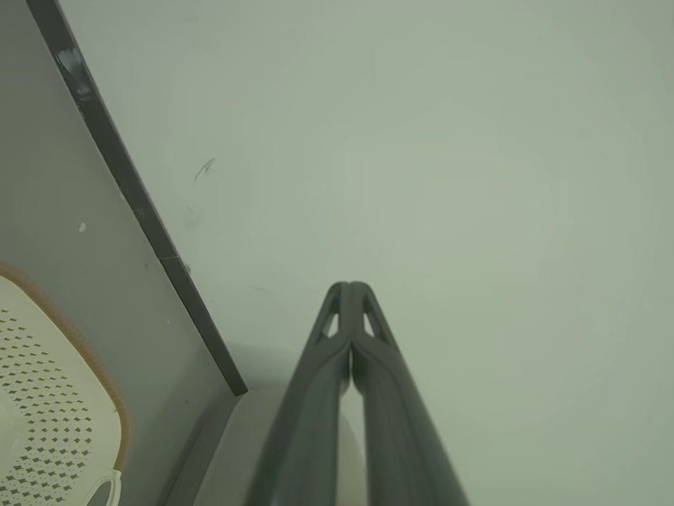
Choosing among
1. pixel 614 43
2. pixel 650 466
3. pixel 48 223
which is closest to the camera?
pixel 614 43

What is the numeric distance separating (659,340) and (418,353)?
457 millimetres

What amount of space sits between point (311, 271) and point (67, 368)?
1.243ft

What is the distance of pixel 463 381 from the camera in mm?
746

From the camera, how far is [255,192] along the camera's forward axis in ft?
1.909

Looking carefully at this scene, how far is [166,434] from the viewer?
25.90 inches

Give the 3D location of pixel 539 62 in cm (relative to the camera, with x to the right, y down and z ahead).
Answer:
(26.2, -24.7, 41.8)

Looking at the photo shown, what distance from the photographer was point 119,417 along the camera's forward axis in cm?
40.3

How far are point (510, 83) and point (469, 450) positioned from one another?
87.3cm

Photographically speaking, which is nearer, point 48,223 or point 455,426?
point 48,223

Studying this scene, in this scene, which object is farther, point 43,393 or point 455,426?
point 455,426

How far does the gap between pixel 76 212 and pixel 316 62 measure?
42.1 cm

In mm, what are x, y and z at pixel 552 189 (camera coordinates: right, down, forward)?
(328, -97, 500)

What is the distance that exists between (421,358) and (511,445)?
39.0 centimetres

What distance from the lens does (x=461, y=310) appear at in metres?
0.648

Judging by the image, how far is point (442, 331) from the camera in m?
0.681

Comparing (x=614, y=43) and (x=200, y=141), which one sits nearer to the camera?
(x=614, y=43)

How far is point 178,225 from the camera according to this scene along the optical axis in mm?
639

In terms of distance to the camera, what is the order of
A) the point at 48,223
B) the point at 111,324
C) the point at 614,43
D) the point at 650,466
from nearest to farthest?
the point at 614,43 → the point at 48,223 → the point at 111,324 → the point at 650,466

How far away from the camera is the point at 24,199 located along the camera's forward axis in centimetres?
45.1

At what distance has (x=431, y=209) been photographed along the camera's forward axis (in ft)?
1.808

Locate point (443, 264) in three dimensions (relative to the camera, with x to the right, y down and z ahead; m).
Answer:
(0.189, 0.020, 0.603)

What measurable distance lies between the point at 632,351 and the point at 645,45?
21.55 inches
